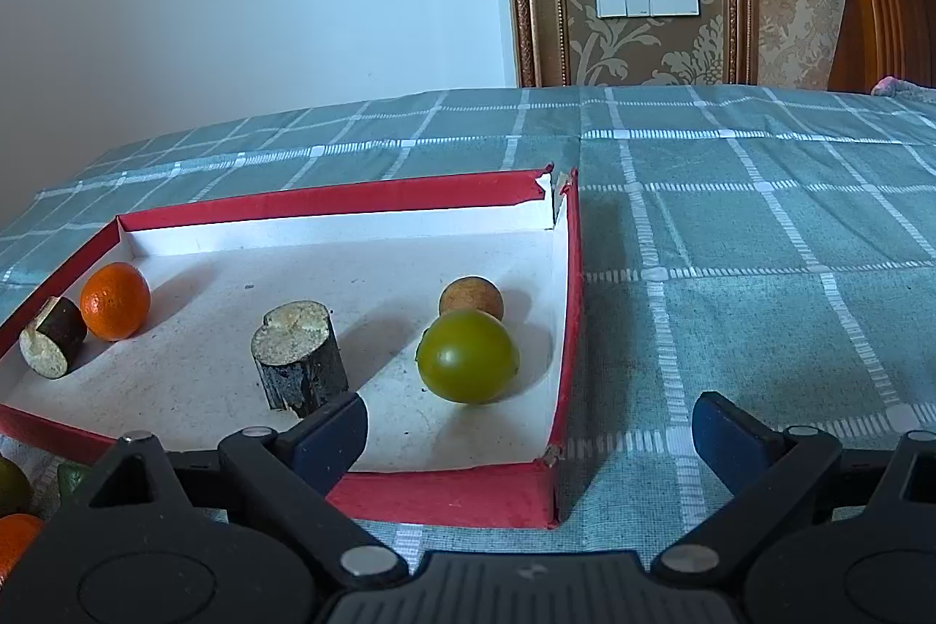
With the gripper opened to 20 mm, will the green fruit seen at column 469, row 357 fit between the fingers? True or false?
False.
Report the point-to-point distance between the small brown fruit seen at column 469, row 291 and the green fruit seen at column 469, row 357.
Around 42 mm.
